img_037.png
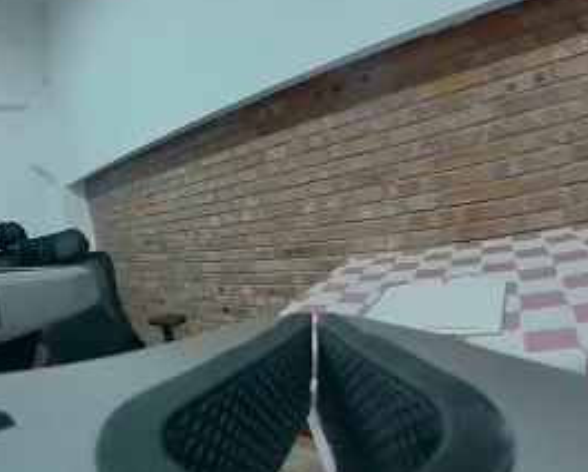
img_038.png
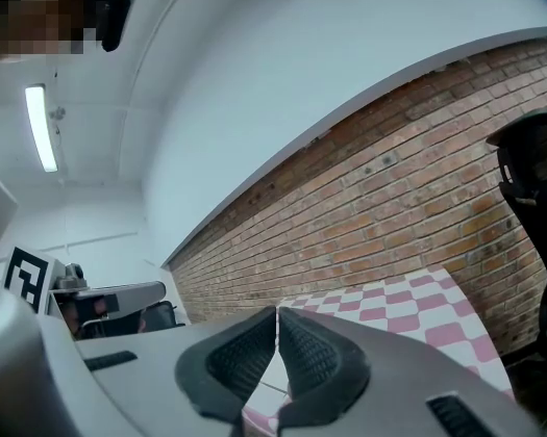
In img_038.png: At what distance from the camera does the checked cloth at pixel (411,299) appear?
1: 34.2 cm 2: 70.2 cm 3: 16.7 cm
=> 1: 34.2 cm
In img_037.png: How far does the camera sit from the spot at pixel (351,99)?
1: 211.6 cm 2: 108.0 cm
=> 2: 108.0 cm
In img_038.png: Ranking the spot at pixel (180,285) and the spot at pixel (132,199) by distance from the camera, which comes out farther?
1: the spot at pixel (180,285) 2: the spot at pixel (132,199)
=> 2: the spot at pixel (132,199)
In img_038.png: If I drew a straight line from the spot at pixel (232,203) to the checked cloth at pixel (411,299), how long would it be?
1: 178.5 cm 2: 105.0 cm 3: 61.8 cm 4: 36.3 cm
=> 2: 105.0 cm
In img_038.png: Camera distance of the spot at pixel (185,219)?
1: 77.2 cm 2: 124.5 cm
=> 2: 124.5 cm
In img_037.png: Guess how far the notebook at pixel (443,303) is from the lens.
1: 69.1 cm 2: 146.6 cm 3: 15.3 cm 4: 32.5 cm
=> 1: 69.1 cm
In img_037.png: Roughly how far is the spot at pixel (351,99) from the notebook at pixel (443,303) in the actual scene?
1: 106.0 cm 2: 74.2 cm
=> 2: 74.2 cm
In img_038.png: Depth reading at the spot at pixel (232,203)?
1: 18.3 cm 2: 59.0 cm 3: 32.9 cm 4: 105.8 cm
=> 4: 105.8 cm
